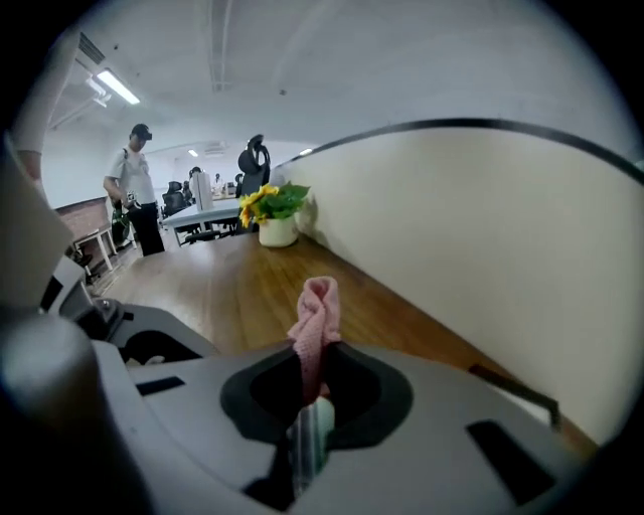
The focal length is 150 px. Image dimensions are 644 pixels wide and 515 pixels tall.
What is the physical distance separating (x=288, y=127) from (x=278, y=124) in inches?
10.53

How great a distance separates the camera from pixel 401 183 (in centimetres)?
19.7

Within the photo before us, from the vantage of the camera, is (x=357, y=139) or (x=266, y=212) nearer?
(x=357, y=139)

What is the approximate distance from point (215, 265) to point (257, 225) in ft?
1.094

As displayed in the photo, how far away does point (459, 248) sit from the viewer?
149 mm

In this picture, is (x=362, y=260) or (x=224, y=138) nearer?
(x=362, y=260)

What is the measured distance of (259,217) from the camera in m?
0.376

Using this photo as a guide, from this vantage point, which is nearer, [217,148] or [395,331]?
[395,331]

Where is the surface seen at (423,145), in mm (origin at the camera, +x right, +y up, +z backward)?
(131, 153, -153)

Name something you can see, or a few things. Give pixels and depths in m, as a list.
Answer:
- cloth [316,325]: 0.097 m

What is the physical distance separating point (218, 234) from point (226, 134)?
3906 mm

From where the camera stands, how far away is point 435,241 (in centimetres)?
17.5

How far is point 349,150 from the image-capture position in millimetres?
267

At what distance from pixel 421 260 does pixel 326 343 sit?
18.1cm

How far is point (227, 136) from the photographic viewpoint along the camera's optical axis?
279.0 centimetres

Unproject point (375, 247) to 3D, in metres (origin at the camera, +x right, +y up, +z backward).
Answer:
(0.093, 0.022, -0.268)

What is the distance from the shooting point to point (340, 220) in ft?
1.117

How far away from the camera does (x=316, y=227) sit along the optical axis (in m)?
0.441
